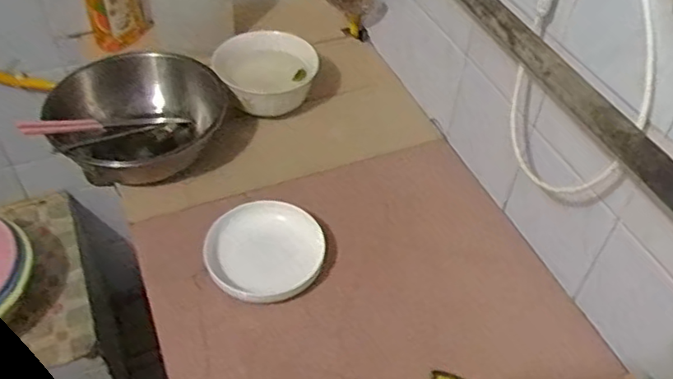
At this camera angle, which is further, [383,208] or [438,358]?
[383,208]

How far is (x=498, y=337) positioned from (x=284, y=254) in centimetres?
27.5

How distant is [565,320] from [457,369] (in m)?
0.167

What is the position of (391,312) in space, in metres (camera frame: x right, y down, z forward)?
(0.064, 0.143, 0.724)

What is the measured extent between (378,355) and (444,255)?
18.4 cm

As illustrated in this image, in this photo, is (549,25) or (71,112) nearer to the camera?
(549,25)

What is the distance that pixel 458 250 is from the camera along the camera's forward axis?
81.6 cm

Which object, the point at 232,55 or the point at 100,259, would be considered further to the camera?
the point at 100,259

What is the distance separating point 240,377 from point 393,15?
0.653 metres

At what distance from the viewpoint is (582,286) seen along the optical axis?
2.352 feet

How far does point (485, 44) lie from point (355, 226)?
0.299m

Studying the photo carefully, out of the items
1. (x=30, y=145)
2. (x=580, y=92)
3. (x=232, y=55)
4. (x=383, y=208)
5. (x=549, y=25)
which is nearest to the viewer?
(x=580, y=92)

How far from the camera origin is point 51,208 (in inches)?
48.43

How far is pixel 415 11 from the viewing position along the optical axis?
997 millimetres

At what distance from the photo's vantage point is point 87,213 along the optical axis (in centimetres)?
134.7

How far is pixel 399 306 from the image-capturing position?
0.733m

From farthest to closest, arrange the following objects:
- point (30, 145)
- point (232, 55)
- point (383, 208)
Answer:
point (30, 145) → point (232, 55) → point (383, 208)

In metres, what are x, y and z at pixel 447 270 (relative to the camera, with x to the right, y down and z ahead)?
(0.142, 0.103, 0.789)

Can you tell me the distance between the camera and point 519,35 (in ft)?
2.006

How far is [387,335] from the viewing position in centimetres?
69.9

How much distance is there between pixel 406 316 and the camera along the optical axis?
2.374 ft

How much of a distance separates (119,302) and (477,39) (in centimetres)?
108.9

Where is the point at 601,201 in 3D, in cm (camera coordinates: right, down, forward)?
(28.3, 1.3, 66.4)
